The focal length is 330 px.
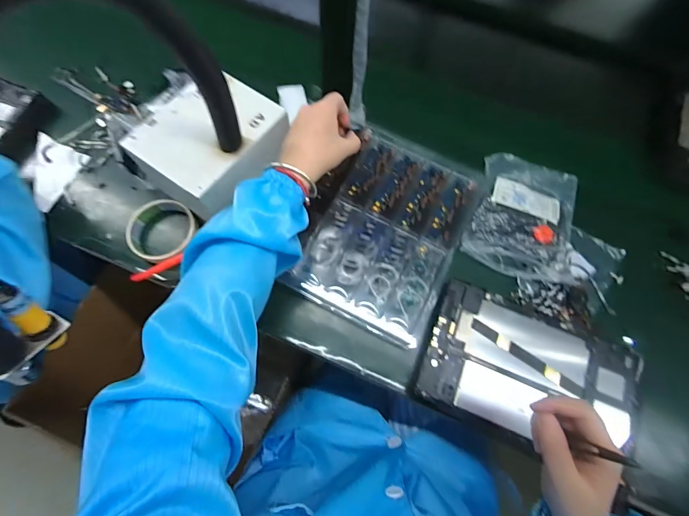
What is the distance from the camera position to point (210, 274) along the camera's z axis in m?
0.301

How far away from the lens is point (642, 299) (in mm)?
547

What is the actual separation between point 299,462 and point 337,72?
1.756 ft

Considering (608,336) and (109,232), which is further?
(109,232)

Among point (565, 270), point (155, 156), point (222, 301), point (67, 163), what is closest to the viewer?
point (222, 301)

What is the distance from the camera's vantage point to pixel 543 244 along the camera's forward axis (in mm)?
461

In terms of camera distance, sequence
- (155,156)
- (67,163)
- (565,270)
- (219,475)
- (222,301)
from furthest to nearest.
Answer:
1. (67,163)
2. (565,270)
3. (155,156)
4. (222,301)
5. (219,475)

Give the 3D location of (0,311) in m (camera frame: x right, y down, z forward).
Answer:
(-0.233, 0.036, 0.226)

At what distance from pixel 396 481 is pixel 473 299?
230 millimetres

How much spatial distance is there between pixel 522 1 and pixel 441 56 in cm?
45.1

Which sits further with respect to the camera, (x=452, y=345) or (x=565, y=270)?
(x=565, y=270)

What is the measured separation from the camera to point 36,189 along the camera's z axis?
18.91 inches

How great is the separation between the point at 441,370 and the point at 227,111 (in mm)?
365

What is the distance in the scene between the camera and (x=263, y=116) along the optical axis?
407 mm

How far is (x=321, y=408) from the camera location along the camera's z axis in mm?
535

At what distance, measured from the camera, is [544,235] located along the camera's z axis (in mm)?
462

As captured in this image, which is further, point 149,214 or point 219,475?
point 149,214

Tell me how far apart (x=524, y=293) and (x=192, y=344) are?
1.330 feet

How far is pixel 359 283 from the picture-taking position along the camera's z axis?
43.5 centimetres

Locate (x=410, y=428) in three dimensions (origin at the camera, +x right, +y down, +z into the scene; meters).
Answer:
(0.099, 0.257, 0.503)

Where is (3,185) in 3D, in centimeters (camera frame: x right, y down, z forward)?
(-40.3, -8.6, 39.4)

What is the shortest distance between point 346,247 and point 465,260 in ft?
0.520

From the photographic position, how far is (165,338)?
278 mm
